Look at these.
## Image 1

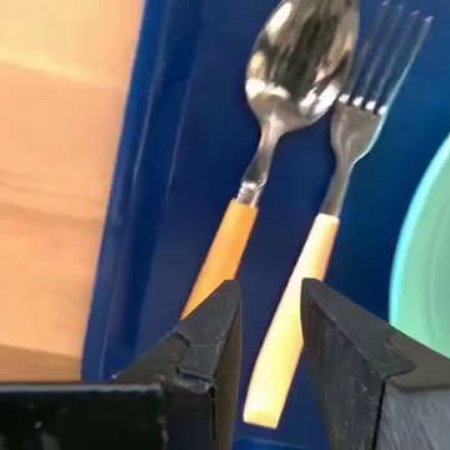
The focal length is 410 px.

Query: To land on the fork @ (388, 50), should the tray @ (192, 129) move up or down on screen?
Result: up
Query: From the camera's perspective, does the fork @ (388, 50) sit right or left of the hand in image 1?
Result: right
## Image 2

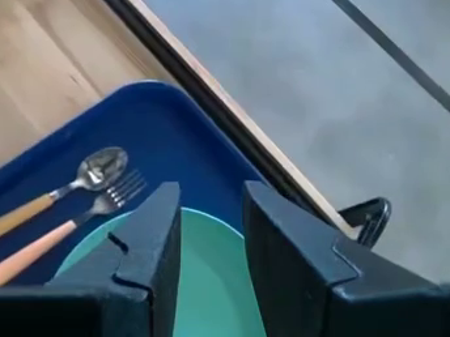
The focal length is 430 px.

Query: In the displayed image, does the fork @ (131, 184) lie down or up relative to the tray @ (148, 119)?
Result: down
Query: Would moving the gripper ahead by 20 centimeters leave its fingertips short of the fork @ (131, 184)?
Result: Yes.
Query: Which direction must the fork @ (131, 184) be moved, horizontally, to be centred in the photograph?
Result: right
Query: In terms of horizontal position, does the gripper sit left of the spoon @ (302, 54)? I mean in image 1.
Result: Yes.
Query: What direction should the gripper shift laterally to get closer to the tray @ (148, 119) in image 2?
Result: left
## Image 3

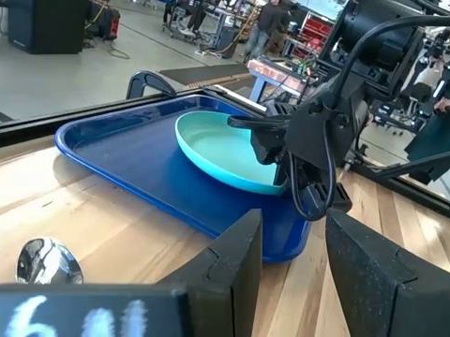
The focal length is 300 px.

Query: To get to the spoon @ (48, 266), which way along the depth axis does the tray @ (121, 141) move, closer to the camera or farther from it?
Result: closer
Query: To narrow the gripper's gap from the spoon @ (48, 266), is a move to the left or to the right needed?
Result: left
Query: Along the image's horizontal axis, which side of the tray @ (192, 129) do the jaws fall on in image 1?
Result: right
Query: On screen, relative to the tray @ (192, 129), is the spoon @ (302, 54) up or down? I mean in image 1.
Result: up
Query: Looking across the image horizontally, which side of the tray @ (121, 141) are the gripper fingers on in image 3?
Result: right
